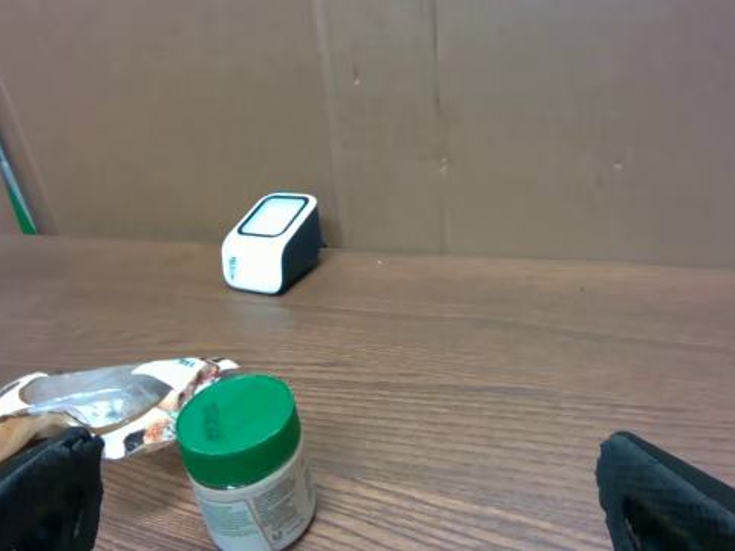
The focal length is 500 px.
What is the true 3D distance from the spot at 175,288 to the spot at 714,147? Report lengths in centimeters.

63.2 centimeters.

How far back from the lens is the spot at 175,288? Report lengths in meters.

0.641 meters.

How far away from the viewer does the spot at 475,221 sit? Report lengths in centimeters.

62.3 centimeters.

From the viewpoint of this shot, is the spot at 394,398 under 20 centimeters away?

No.

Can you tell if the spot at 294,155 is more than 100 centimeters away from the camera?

No.

